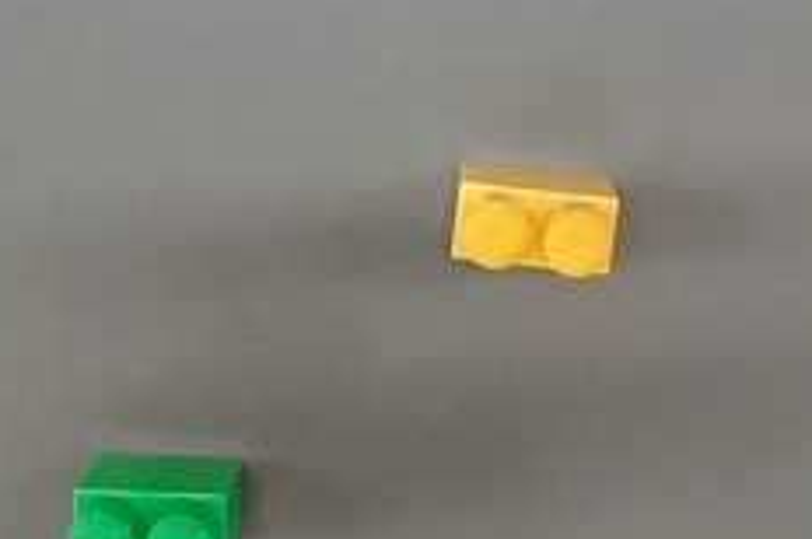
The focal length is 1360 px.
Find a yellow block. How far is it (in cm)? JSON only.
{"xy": [547, 222], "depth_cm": 51.7}
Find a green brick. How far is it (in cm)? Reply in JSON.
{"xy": [152, 505], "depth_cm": 54.8}
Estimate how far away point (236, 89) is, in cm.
54.8
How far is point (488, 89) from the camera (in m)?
0.549
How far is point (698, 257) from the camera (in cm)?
56.6
